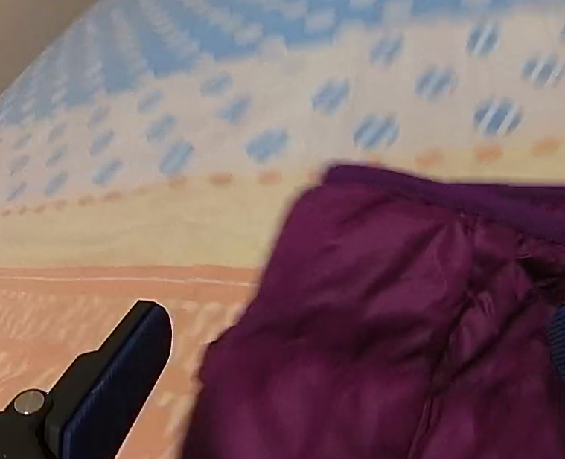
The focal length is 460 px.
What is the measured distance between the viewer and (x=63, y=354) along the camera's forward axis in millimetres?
231

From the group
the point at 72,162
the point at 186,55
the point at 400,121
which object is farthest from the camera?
the point at 186,55

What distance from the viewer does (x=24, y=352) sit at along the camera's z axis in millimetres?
243

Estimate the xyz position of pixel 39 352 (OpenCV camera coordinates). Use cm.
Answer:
(-14.6, 7.5, 23.9)

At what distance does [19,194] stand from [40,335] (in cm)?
19.0

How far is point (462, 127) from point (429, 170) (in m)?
0.036

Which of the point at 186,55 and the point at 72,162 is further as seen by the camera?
the point at 186,55

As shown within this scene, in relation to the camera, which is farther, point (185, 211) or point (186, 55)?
point (186, 55)

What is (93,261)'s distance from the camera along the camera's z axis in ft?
0.895

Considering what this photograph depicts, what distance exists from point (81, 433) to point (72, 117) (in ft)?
1.441

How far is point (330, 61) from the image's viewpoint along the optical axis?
318 millimetres

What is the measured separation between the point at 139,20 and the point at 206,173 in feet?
1.445

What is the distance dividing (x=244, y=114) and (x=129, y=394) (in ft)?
0.804

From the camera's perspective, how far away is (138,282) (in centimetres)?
24.6

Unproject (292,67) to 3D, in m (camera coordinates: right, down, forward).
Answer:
(0.006, -0.121, 0.331)

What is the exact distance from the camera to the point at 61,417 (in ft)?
0.240

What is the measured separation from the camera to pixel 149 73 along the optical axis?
0.433m

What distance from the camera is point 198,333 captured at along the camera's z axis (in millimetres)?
210

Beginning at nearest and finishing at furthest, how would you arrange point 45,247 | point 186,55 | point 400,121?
point 400,121 < point 45,247 < point 186,55

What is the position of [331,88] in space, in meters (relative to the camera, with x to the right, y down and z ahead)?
(0.032, -0.093, 0.294)

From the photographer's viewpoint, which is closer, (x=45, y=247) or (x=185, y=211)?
(x=185, y=211)

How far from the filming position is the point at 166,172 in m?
0.301

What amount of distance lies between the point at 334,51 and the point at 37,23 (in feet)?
5.655
